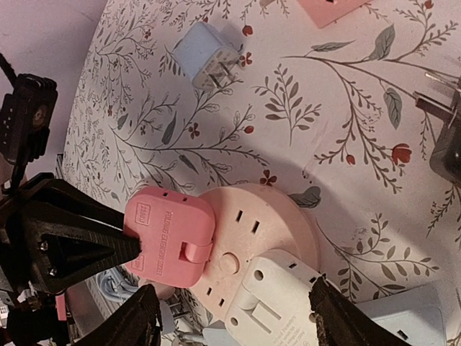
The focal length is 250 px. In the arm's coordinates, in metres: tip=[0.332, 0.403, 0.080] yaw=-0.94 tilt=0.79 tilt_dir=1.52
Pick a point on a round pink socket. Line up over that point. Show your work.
Round pink socket: at (253, 217)
Where the gripper would land: (266, 277)
Error right in the image ≈ -0.017 m
Error up in the image ≈ 0.027 m
Image right, in the arm's axes = (cos(yaw), sin(yaw)) = (cos(-0.94), sin(-0.94)) = (0.590, -0.808)
Image up, in the arm's axes = (-sin(yaw), cos(yaw)) = (0.808, 0.590)
Move = error right × image right + error up × image up = -0.017 × (0.590, -0.808) + 0.027 × (0.808, 0.590) = (0.012, 0.030) m
Target = tip + move = (0.332, 0.403) + (0.012, 0.030) = (0.344, 0.433) m
Length of the move = √(0.012² + 0.030²) = 0.032 m
Already lined up (within 0.02 m)? 0.032 ≥ 0.02, so no
